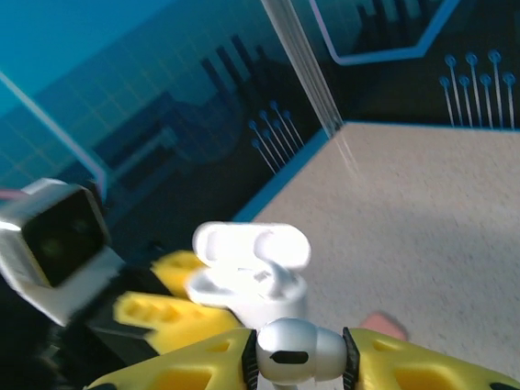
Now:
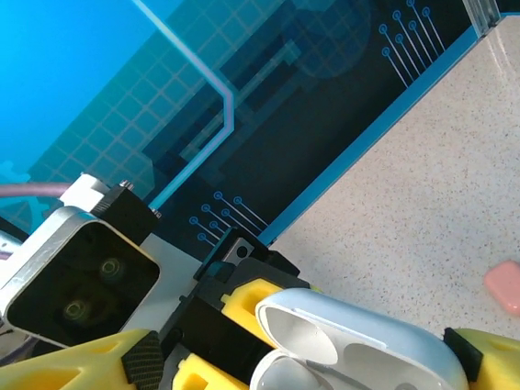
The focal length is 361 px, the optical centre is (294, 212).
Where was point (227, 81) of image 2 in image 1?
[100, 160]
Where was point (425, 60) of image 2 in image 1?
[289, 152]
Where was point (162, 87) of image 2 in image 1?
[21, 162]
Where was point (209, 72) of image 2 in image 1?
[81, 150]
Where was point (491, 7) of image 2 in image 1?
[336, 116]
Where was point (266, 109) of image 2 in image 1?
[142, 190]
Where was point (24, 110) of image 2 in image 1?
out of view
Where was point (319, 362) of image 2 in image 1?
moved
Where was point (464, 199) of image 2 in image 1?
[333, 266]
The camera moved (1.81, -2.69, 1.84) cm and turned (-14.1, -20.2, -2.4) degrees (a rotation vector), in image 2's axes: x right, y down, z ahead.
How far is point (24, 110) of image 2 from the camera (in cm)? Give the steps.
In image 1: out of view, so can't triangulate
Estimated depth ~ 56.6 cm
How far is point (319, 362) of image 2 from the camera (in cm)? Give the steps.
In image 1: it moved, so can't triangulate
Estimated depth ~ 9.6 cm
